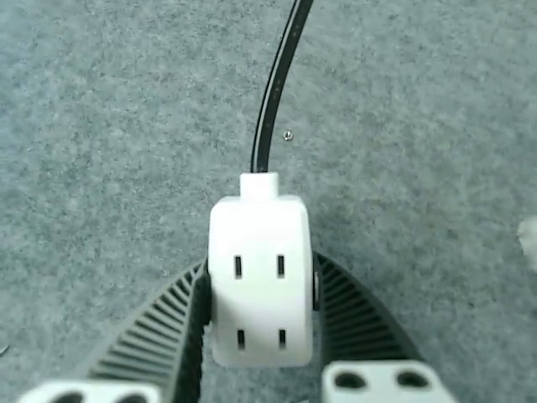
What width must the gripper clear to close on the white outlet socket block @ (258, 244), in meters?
0.030 meters

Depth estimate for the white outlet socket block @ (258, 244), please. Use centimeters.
10.8 centimeters

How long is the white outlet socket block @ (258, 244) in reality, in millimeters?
57 millimeters

